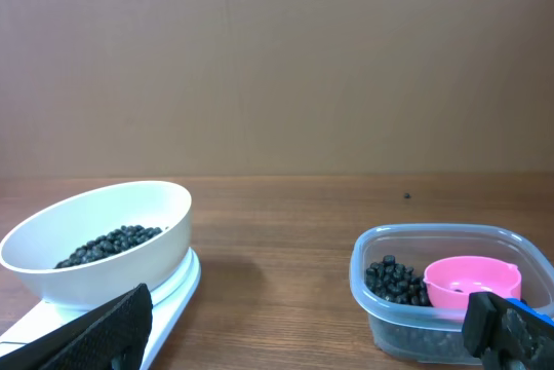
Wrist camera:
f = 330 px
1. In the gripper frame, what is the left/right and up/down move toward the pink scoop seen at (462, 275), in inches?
5.3 inches right / 5.1 inches down.
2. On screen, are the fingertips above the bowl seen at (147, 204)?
No.
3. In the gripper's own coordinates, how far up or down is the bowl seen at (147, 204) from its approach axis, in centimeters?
11.8 centimeters down.
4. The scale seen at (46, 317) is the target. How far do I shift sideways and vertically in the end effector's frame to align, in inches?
10.3 inches left / 7.1 inches down.
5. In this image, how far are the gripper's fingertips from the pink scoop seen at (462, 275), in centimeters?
25.1 centimeters.
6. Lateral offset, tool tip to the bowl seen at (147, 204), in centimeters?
20.4 centimeters left.
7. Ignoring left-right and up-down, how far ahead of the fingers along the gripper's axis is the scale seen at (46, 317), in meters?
0.165 meters.
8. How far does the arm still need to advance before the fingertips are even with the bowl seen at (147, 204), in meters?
0.283 meters.
